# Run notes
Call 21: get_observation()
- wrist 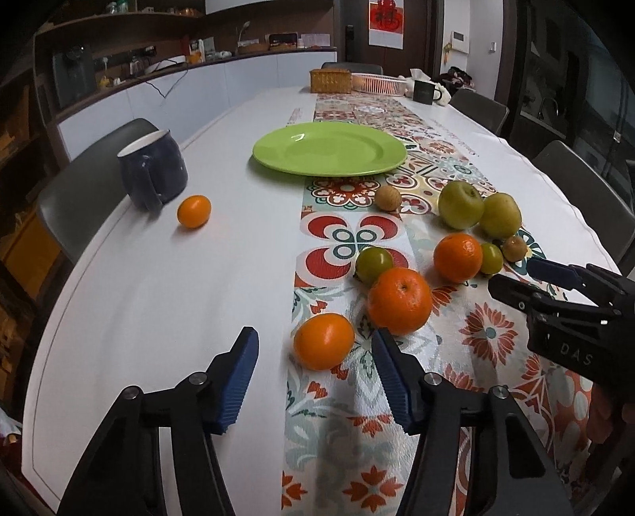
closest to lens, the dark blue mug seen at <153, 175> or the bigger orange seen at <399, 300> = bigger orange
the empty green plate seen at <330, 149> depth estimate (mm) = 330
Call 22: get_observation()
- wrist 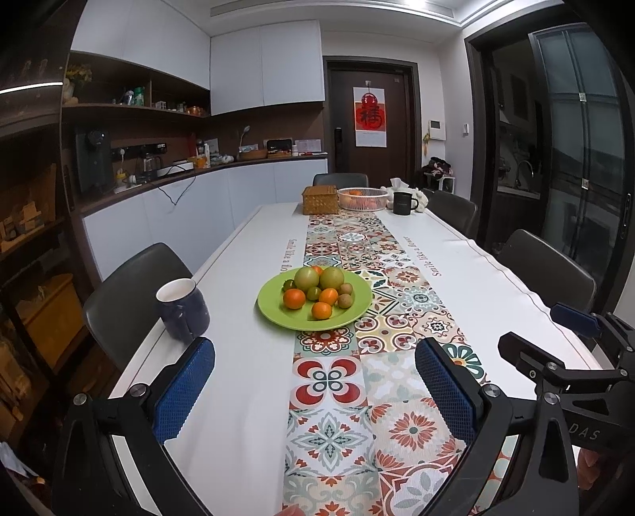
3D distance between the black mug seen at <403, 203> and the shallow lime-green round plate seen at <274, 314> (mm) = 833
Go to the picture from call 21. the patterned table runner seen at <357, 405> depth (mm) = 122
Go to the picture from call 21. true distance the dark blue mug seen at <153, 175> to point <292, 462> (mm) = 307
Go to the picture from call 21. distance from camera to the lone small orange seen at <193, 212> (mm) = 211
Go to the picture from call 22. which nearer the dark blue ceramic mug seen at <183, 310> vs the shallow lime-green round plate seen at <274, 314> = dark blue ceramic mug
